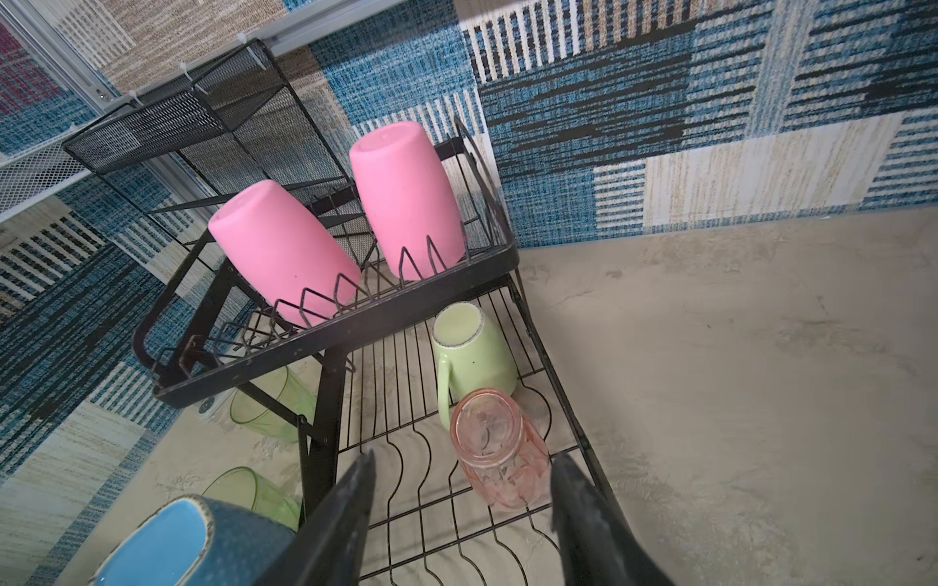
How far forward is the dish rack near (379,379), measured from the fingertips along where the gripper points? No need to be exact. 32 cm
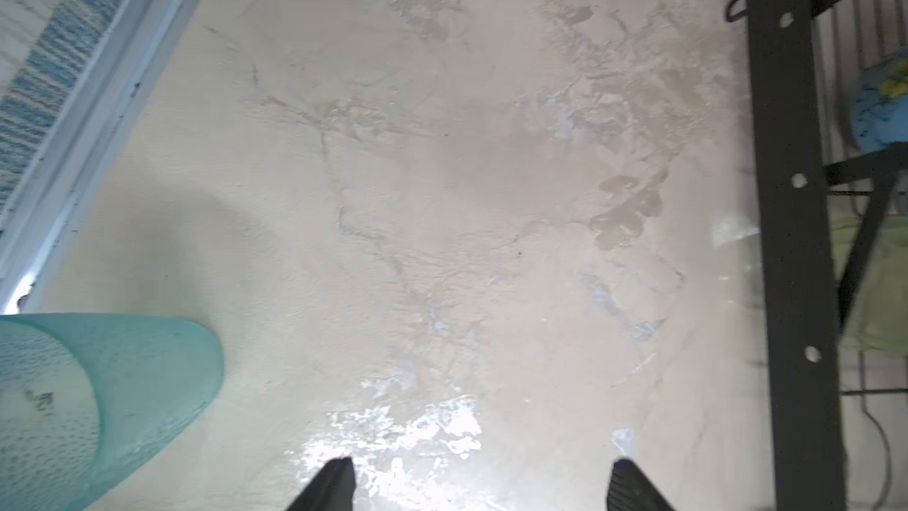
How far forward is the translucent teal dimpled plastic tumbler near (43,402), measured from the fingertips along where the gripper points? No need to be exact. 4 cm
